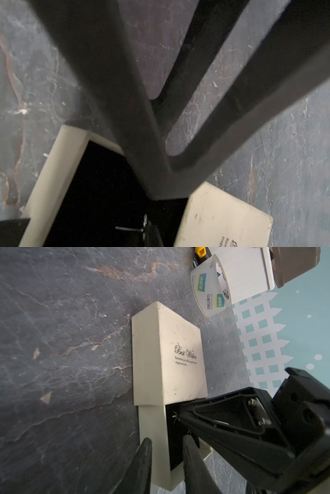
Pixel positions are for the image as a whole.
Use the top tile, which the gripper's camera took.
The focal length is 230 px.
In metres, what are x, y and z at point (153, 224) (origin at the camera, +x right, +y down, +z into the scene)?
(-0.006, 0.042, 0.102)

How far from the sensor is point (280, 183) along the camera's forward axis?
24.7 cm

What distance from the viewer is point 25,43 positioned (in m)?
0.084

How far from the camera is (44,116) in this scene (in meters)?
0.090

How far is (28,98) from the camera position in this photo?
86 millimetres

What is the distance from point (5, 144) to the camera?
8.1cm

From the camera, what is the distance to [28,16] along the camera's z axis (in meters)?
0.084

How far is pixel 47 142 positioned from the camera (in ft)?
0.300

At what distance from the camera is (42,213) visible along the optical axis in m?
0.078

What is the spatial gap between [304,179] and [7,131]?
0.312 m

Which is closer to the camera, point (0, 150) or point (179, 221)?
point (0, 150)

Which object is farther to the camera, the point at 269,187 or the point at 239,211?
the point at 269,187

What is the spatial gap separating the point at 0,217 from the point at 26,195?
0.011 m

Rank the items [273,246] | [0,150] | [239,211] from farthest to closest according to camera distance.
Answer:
[273,246]
[239,211]
[0,150]

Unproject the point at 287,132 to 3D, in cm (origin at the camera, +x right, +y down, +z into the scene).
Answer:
(12.5, 0.8, 25.1)

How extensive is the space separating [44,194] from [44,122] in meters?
0.028

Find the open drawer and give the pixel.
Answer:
[45,191]

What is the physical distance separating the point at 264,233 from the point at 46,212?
131 mm
